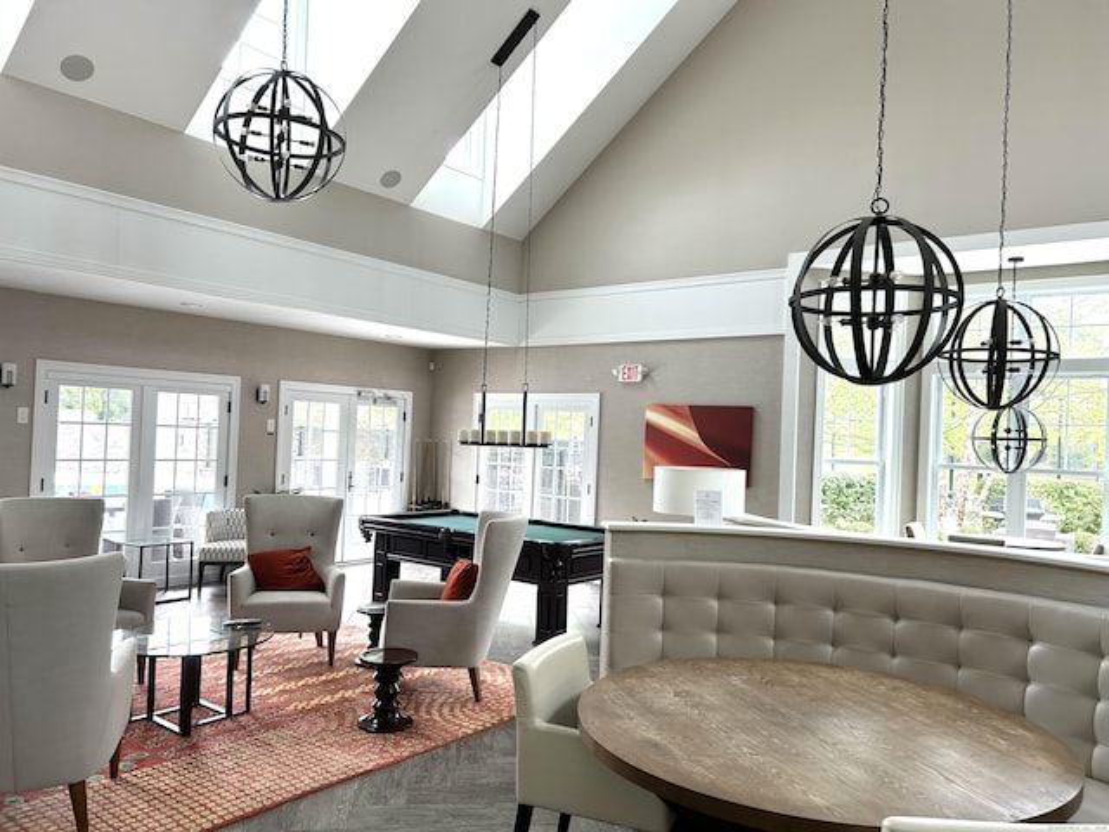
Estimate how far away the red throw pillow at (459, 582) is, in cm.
474.2
